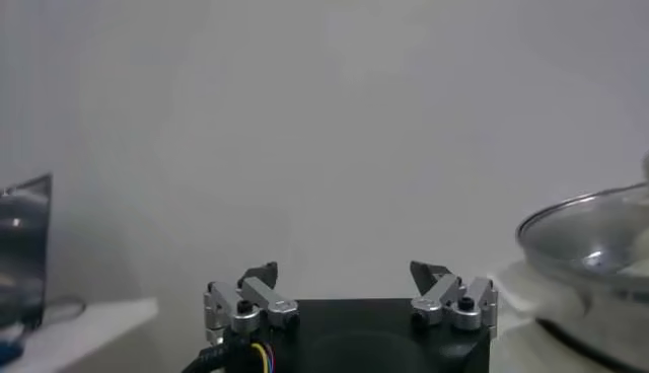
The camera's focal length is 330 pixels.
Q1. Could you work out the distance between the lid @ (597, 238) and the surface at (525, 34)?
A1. 0.366 m

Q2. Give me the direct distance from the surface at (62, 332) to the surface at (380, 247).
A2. 0.505 m

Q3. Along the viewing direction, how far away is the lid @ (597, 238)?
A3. 0.384 m

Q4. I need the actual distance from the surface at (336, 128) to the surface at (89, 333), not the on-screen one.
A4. 0.480 m

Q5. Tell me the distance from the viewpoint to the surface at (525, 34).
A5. 0.561 m

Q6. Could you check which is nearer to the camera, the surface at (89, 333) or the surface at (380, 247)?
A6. the surface at (89, 333)

